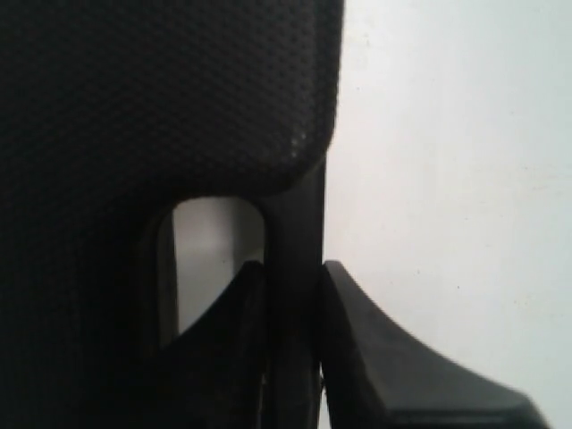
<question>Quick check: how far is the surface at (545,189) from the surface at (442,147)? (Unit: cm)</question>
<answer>It's about 4.2 centimeters.</answer>
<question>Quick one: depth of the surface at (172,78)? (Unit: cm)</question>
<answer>Its depth is about 7.4 centimeters.</answer>
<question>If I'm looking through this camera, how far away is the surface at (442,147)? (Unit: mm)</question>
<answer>About 140 millimeters from the camera.</answer>
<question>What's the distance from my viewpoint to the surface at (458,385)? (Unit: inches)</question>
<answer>It's about 2.4 inches away.</answer>
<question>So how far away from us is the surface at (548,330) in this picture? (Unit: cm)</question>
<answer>Close to 16.9 centimeters.</answer>
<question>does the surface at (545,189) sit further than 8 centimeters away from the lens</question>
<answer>Yep.</answer>
